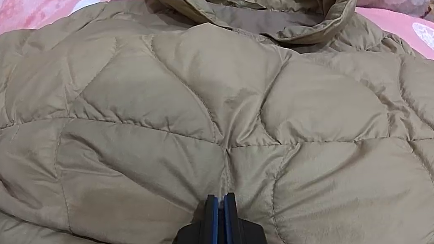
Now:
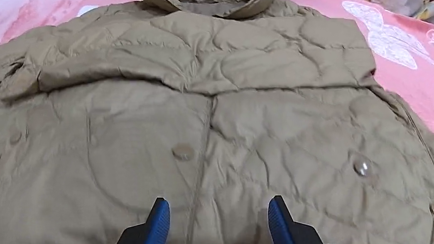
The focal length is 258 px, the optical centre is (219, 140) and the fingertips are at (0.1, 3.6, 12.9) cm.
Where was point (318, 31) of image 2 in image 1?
[427, 93]
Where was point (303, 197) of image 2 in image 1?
out of view
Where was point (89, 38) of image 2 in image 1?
[42, 83]
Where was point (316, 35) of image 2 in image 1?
[428, 104]
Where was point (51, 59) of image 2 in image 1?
out of view
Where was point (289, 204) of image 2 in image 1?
out of view
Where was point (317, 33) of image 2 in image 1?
[427, 97]
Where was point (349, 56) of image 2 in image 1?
out of view
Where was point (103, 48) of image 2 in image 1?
[57, 116]
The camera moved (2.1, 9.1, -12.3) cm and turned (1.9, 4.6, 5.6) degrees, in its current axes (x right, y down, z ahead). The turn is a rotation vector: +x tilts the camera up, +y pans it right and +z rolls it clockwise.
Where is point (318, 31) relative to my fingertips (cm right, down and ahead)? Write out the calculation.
In image 1: (427, 93)
Lens distortion: too large to triangulate
Depth ≈ 28.9 cm
Right of the camera ≈ 12.6 cm
Down from the camera ≈ -13.8 cm
From the fingertips = (right, down, depth) - fingertips = (12.6, -13.8, 28.9) - (0.1, 3.6, 12.9) = (12.5, -17.4, 16.0) cm
Between the fingers? no
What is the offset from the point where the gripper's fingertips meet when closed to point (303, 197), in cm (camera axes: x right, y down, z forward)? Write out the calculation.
In image 1: out of view, so can't triangulate
Depth ≈ 14.3 cm
Right of the camera ≈ 4.9 cm
Down from the camera ≈ 3.3 cm
From the fingertips = (right, down, depth) - fingertips = (4.9, 3.3, 14.3) - (0.1, 3.6, 12.9) = (4.8, -0.3, 1.4) cm
Between the fingers? maybe
